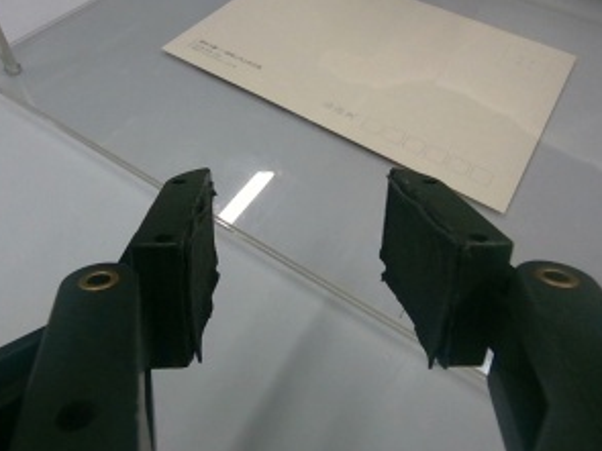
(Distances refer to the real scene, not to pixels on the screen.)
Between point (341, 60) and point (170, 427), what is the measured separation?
0.636 ft

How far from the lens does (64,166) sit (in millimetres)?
179

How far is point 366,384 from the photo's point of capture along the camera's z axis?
0.14 meters

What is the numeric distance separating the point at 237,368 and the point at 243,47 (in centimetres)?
17.2

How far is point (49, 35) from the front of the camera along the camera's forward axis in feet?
0.76

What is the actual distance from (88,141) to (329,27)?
0.15m

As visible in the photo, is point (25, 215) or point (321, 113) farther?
point (321, 113)

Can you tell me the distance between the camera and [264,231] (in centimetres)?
17.0

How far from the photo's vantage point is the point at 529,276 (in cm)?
7.7

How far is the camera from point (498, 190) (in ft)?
0.63

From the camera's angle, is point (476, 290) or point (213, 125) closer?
point (476, 290)

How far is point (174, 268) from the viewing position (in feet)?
0.25

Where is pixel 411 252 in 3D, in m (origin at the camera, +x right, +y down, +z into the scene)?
(0.023, 0.006, 0.097)

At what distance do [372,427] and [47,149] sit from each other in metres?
0.17

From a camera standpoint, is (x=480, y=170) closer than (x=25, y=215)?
No

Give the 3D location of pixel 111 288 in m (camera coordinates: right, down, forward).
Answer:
(-0.031, 0.010, 0.071)

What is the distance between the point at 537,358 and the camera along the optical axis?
66 mm

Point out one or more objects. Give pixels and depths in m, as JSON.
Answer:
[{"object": "plate", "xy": [145, 103], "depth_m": 0.206}, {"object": "cream card", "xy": [380, 72], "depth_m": 0.234}]
